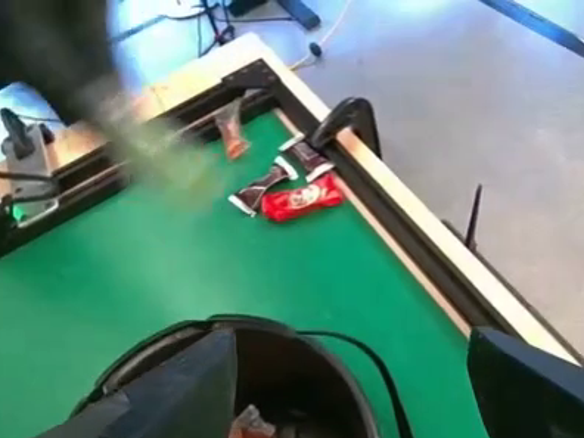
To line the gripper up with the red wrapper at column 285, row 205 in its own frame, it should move 40 mm to the left and 55 mm down.
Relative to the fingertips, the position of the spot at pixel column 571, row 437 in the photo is lower.
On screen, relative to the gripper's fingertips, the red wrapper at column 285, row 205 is higher.
